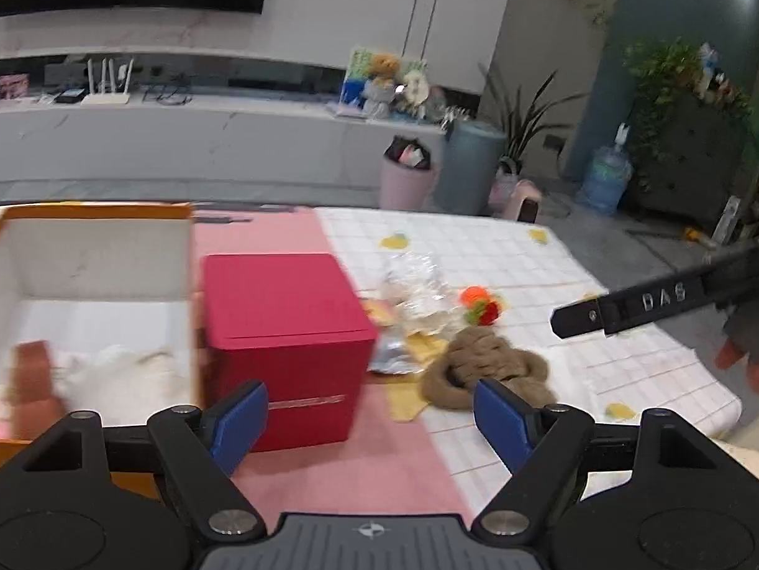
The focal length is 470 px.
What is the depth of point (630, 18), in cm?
210.5
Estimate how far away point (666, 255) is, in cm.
224.5
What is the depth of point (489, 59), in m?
2.079
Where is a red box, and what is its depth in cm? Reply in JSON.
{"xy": [287, 322], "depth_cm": 30.9}
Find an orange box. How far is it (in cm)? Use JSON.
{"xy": [83, 278], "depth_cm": 42.1}
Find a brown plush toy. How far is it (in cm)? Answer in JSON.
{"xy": [477, 353], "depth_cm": 43.1}
